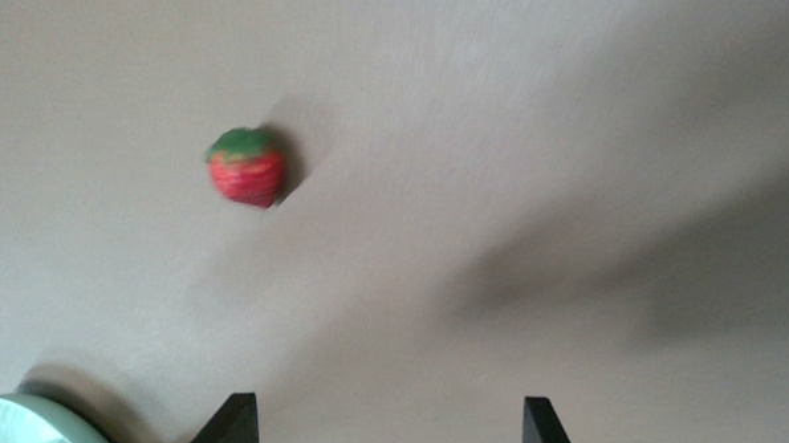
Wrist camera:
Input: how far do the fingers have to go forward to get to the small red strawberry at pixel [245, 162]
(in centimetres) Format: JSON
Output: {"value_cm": 7.5}
